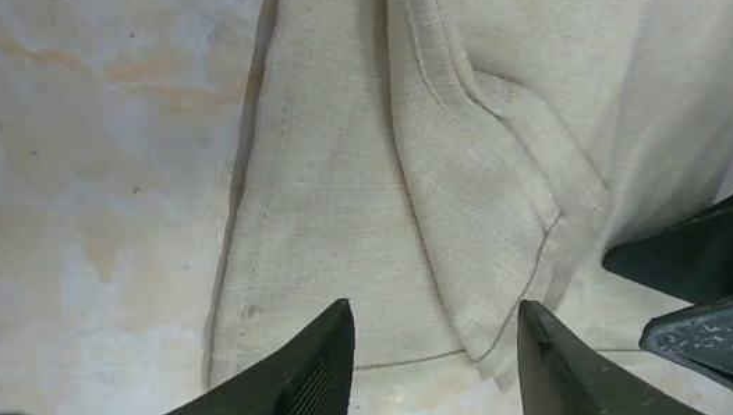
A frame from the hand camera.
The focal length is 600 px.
[INFO] pixel <399, 59> observed depth: 181 mm
[INFO] farther item, pixel <395, 383> vs pixel <604, 308>: pixel <604, 308>
[INFO] pixel <259, 268> depth (from camera): 198 mm
[INFO] viewer distance to pixel <407, 155>: 199 mm
